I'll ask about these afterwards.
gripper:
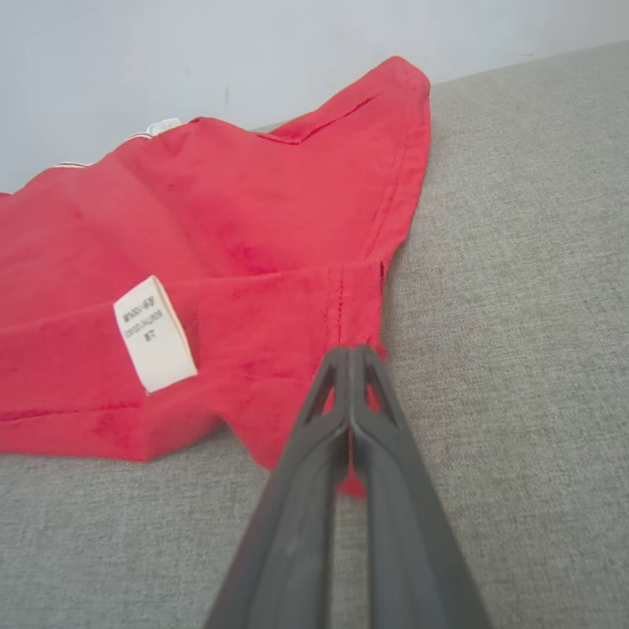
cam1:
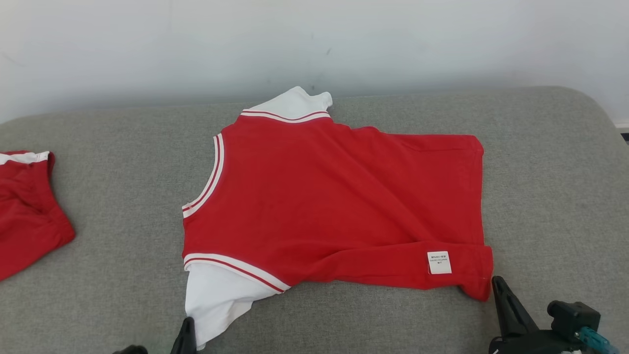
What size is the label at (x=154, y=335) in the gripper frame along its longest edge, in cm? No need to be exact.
Roughly 3 centimetres
